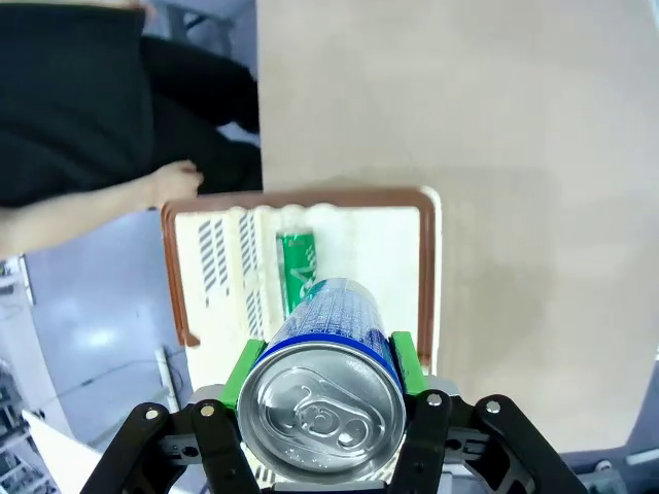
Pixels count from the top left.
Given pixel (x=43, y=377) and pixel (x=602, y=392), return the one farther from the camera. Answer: Pixel (x=43, y=377).
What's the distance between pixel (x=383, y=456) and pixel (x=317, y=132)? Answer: 44.0 centimetres.
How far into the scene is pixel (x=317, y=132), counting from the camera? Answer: 48.3 centimetres.
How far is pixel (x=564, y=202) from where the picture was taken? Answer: 40.1 centimetres.
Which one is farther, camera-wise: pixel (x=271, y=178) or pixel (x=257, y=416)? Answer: Pixel (x=271, y=178).
